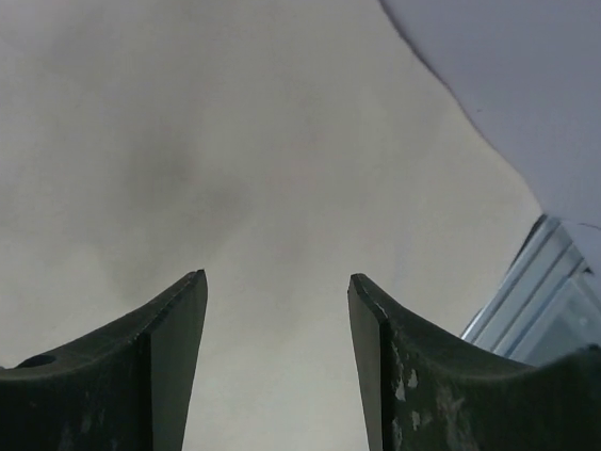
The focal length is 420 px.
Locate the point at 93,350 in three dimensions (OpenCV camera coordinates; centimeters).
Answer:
(-4.1, 2.5, 8.1)

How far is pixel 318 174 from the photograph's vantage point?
0.678 feet

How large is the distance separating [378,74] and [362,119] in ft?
0.08

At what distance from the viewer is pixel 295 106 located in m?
0.19

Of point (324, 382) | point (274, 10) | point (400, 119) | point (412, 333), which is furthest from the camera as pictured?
point (324, 382)

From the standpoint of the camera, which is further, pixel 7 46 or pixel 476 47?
pixel 476 47

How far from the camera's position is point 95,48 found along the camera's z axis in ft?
0.49

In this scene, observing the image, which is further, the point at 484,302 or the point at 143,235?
the point at 484,302

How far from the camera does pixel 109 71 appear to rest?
153 mm

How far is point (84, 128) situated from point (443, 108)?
0.18 m

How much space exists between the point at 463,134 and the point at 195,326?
0.628 feet

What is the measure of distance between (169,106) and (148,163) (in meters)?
0.03

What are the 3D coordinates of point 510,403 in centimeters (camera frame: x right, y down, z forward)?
(2.3, 1.9, 4.5)

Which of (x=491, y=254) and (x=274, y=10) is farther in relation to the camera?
(x=491, y=254)

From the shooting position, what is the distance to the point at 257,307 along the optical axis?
0.703ft

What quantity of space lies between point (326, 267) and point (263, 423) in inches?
3.96

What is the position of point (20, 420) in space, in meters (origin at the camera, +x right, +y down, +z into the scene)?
(-0.034, 0.024, 0.049)

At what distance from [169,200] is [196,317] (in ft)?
0.21

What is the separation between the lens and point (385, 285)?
253 millimetres

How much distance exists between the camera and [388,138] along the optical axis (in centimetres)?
22.0

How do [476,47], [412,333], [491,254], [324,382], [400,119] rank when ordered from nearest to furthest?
1. [412,333]
2. [476,47]
3. [400,119]
4. [324,382]
5. [491,254]

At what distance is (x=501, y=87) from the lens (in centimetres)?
21.2

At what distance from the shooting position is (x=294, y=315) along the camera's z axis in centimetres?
22.7
